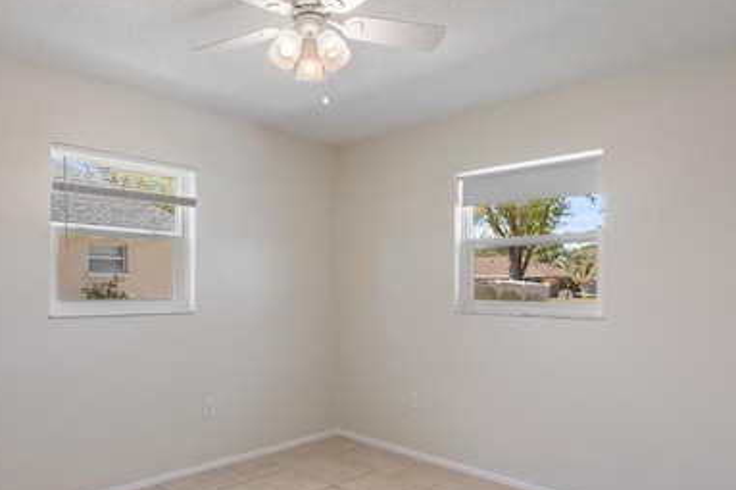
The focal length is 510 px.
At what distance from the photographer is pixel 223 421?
11.4ft

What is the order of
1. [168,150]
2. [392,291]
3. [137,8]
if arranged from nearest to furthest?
[137,8] < [168,150] < [392,291]

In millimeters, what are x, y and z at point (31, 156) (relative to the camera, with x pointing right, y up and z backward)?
(-1853, 487, -2646)

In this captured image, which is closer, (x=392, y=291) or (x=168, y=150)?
(x=168, y=150)

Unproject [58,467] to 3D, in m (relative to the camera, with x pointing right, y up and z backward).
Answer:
(-1.75, -1.26, -2.59)

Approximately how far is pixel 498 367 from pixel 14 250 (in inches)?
118

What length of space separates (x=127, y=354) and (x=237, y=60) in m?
1.85

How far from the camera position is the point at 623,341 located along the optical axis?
3.04 m

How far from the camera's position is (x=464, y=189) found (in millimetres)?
3829

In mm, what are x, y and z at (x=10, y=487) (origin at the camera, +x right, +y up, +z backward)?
(-1909, -1292, -2390)

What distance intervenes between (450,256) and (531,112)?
3.41 feet

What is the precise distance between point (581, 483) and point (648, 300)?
1123 millimetres

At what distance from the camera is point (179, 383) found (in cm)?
323

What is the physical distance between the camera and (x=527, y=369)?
335cm

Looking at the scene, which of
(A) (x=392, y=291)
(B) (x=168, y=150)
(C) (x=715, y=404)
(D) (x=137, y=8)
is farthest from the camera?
(A) (x=392, y=291)

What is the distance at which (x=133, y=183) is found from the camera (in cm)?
316

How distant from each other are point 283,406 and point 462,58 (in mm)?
2710

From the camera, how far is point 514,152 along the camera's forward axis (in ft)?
11.6

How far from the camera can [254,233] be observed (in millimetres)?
3815

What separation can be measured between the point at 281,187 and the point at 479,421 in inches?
88.6

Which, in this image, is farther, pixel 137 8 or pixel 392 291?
pixel 392 291

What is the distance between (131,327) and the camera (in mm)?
3012

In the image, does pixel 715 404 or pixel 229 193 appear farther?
pixel 229 193
